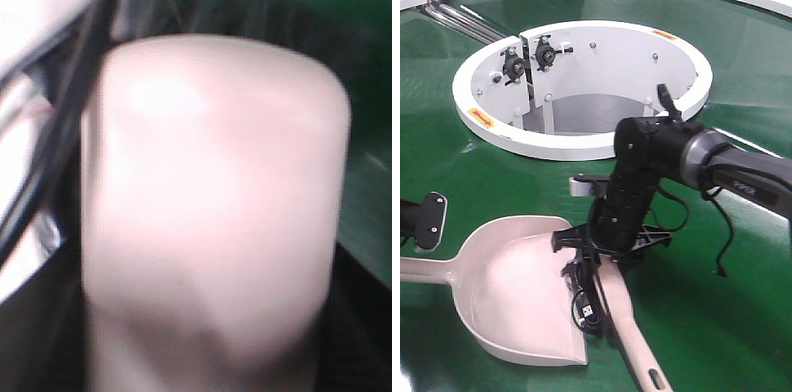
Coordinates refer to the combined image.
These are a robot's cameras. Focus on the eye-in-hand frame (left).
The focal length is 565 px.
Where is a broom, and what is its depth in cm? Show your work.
Position in the image: (248, 22)
Endpoints: (136, 0), (371, 51)
Apparent size = √((371 − 136)² + (51 − 0)²) = 240 px
Actual size ≈ 7.0 cm
Distance from the camera = focal length × actual size ÷ apparent size = 565 × 7.0 ÷ 240 = 16.5 cm
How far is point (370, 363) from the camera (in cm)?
8.0
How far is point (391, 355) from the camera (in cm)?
7.3
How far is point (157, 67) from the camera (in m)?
0.091
